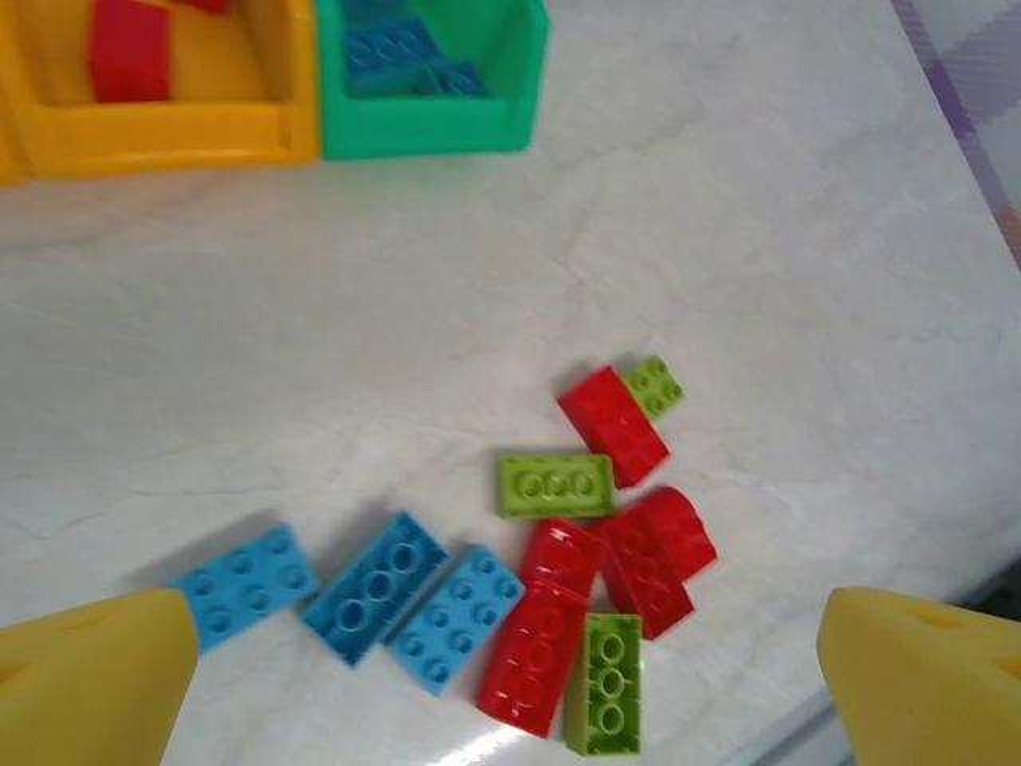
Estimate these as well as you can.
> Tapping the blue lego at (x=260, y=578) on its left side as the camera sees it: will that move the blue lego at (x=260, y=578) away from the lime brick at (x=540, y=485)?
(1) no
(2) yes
1
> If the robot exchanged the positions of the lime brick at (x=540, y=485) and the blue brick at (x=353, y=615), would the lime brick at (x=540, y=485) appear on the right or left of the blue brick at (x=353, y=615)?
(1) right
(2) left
2
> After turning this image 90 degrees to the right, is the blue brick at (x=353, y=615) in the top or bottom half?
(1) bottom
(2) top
2
